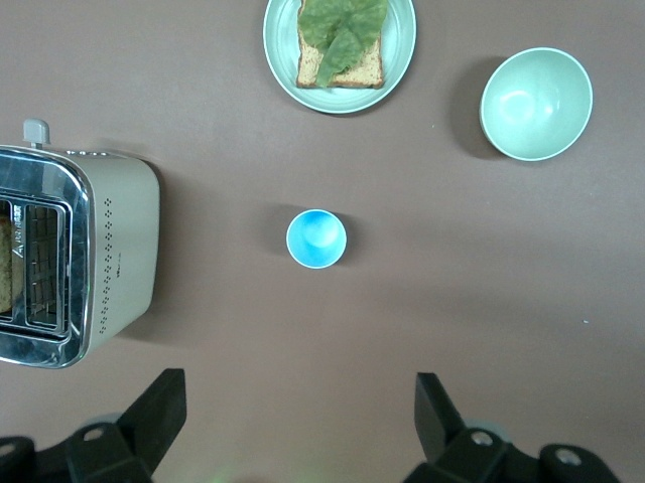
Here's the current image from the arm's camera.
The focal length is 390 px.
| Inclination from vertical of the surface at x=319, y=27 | 89° |
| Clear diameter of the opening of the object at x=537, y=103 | 13 cm |
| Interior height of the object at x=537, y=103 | 4 cm |
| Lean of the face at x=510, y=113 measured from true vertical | 84° |
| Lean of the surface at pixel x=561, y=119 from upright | 39° |
